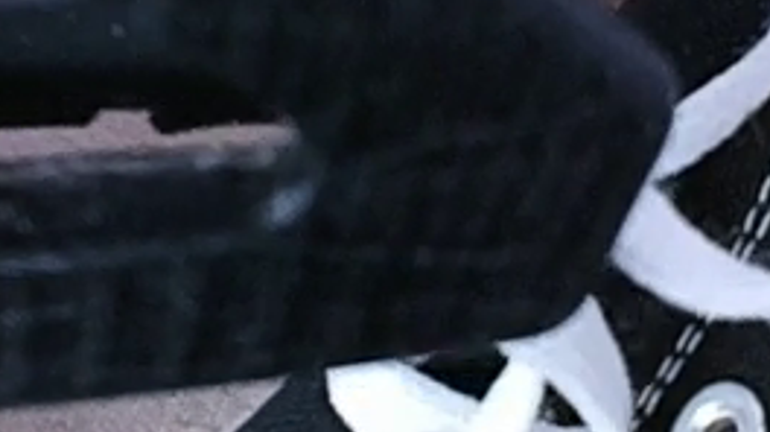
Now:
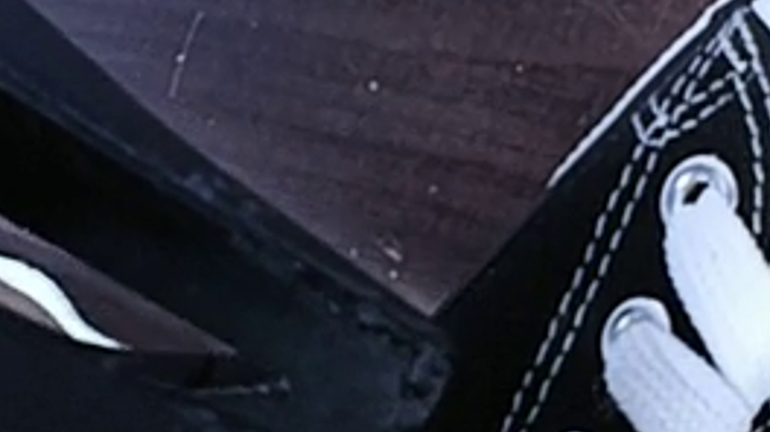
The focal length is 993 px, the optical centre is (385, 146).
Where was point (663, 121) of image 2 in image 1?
out of view
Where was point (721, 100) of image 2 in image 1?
out of view
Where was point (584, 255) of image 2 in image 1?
out of view
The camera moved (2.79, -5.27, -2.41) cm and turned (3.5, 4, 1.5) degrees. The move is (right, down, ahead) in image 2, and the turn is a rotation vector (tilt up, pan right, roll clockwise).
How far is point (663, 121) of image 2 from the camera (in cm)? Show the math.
Match in image 1: out of view, so can't triangulate
Estimated depth: about 11.3 cm
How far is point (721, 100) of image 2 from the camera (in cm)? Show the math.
Match in image 1: out of view, so can't triangulate
Estimated depth: about 10.7 cm
